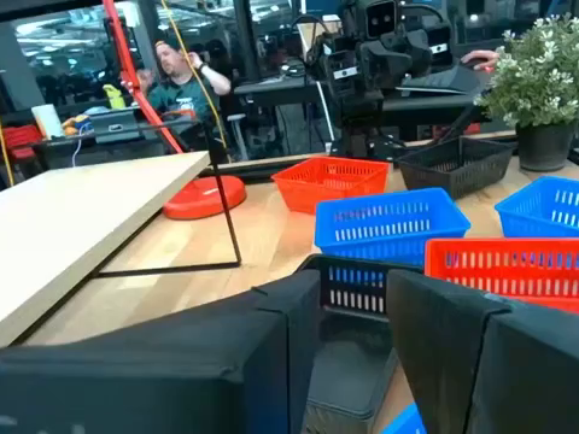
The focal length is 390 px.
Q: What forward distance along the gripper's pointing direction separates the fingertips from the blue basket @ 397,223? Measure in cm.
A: 39.1 cm in the pointing direction.
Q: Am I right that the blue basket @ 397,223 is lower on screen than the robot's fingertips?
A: No.
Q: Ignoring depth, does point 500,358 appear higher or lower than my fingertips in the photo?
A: In the photo, point 500,358 appears lower than the fingertips.
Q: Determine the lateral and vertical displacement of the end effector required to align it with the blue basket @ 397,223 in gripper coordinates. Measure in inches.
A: Move the gripper 3.6 in right and 4.9 in down.
